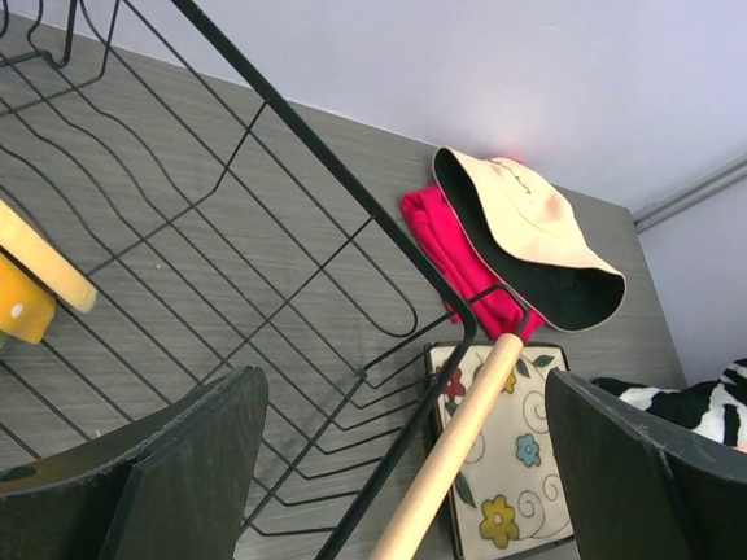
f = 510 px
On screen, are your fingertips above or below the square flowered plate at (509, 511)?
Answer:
above
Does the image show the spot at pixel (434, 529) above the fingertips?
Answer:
no
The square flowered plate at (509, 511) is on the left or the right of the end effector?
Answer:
right
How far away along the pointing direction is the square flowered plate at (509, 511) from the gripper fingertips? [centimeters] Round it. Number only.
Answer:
9
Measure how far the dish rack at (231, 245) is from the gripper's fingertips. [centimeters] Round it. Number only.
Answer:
36
